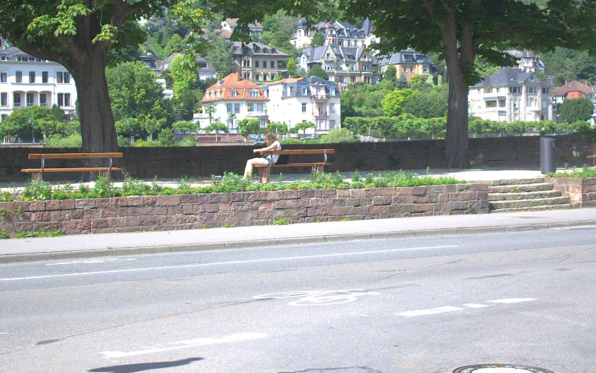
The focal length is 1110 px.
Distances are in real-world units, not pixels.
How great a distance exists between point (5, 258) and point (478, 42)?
21026mm

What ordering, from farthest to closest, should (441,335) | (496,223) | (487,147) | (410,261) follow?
(487,147) > (496,223) > (410,261) > (441,335)

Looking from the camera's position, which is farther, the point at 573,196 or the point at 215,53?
the point at 573,196

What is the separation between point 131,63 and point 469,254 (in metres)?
18.6

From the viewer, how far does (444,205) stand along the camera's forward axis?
2467 centimetres

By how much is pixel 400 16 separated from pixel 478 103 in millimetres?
5605

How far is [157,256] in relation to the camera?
1755cm

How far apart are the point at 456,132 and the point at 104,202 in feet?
53.8

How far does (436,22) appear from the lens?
124 feet

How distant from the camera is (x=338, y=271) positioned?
13.6m

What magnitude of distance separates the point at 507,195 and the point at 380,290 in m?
15.1

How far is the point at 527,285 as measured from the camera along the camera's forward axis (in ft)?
40.4

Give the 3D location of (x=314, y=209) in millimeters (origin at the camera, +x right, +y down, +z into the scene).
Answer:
(338, 468, 22920)

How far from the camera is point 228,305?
10.8 metres

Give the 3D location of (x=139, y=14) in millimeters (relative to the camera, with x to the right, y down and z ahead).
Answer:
(-4088, -4407, 28621)

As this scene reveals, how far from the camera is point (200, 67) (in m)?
25.5

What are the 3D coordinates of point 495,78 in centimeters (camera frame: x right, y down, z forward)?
(609, -329, 3422)

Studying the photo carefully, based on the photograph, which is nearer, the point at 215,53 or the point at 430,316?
the point at 430,316

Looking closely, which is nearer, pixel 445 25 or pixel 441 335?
pixel 441 335

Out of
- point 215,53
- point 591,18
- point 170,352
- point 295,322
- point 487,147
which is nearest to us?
point 170,352

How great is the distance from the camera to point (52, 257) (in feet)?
55.8

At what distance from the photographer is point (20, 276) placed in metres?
14.0

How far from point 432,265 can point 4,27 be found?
49.4 ft
